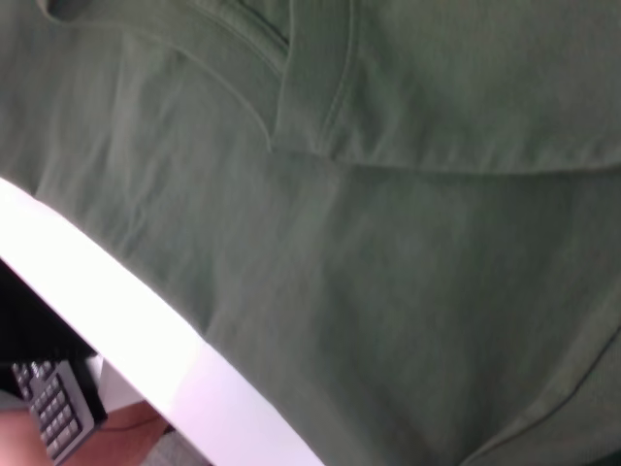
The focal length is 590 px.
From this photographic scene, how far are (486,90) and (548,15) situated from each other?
2.8cm

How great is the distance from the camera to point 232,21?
0.833 ft

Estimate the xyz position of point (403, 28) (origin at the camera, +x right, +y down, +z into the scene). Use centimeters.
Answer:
(3.1, -7.4, 21.1)

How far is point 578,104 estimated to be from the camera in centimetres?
17.8

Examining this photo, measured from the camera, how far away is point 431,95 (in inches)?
8.11

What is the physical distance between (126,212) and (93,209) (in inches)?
1.00

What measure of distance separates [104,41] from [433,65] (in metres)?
0.187

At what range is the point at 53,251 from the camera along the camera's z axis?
345 mm

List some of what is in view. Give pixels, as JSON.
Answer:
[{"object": "grey keypad", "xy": [53, 409]}]

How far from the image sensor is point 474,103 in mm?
197

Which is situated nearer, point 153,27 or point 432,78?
point 432,78

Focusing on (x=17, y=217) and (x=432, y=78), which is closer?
(x=432, y=78)

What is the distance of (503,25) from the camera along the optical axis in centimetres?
18.9

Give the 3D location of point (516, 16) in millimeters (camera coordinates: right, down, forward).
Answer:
(63, -69, 186)

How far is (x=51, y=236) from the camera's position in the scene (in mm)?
345

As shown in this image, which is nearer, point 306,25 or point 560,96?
point 560,96

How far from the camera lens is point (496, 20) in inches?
7.49
